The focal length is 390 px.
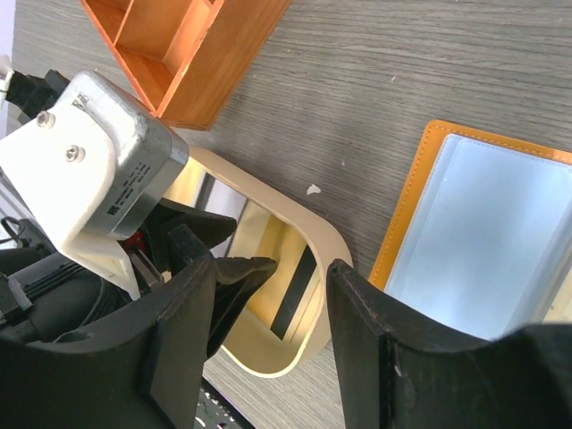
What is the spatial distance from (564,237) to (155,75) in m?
0.296

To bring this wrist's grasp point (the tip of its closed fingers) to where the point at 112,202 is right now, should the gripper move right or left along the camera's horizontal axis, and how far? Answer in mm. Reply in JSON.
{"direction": "left", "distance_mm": 46}

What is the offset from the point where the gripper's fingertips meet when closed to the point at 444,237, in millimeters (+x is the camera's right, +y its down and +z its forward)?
(87, -8, 47)

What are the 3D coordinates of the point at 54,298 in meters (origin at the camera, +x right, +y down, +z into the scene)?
(-0.095, 0.035, 0.154)

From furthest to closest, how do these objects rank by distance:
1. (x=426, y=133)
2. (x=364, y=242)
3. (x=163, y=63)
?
(x=163, y=63), (x=364, y=242), (x=426, y=133)

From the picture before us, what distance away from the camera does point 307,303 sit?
25.4 centimetres

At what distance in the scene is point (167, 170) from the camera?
124 millimetres

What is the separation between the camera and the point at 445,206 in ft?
0.642

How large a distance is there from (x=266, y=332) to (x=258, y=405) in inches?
2.61

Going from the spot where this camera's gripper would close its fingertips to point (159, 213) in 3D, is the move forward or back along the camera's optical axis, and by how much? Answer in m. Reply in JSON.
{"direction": "forward", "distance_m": 0.058}

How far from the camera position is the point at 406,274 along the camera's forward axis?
8.22 inches

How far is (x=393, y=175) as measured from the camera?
221 mm

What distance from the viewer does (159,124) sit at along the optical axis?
0.386 feet

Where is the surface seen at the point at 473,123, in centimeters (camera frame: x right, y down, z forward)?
(9.3, -4.5, 19.5)

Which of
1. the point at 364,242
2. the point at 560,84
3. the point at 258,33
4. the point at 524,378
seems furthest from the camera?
the point at 258,33

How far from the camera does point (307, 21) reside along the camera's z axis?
25.1 cm

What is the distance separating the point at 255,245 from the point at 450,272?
0.440ft

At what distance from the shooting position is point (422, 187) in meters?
0.205

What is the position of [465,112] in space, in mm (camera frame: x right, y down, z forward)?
(90, -52, 197)

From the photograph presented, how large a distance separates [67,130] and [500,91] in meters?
0.186

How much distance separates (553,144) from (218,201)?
0.708ft

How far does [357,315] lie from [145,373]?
0.049m

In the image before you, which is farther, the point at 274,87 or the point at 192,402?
the point at 274,87

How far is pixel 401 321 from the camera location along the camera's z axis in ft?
0.278

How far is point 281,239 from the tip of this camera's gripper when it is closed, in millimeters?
116

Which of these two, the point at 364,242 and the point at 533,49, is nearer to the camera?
the point at 533,49

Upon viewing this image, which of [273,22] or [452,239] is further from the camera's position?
[273,22]
